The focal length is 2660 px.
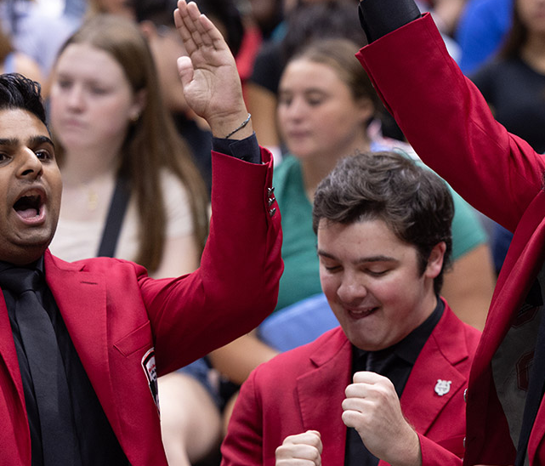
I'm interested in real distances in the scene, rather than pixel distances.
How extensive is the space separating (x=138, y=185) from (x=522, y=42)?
8.84ft

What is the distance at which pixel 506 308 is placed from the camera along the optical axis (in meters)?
4.79

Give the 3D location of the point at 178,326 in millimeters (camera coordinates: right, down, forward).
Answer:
(-190, 189, 5417)

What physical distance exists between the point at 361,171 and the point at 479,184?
692 mm

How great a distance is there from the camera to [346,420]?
474 centimetres

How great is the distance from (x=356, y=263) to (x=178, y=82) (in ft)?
16.1

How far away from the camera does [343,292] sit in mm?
5471

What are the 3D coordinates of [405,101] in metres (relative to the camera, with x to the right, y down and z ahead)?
(0.24, -0.24, 4.88)

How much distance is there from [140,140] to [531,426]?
4.47 meters

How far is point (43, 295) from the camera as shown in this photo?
210 inches

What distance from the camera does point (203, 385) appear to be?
8707 mm

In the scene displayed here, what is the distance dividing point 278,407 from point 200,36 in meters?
0.86

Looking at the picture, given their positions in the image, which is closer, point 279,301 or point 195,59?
point 195,59

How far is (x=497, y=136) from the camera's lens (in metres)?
5.01

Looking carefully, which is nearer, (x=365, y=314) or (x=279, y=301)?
(x=365, y=314)

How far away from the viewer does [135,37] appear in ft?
29.8

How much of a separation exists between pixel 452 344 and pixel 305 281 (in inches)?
119

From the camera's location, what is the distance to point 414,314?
221 inches

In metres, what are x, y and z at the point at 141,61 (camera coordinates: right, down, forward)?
(-0.44, -0.57, 8.90)

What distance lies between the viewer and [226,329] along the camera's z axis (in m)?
5.39

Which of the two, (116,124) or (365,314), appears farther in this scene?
(116,124)
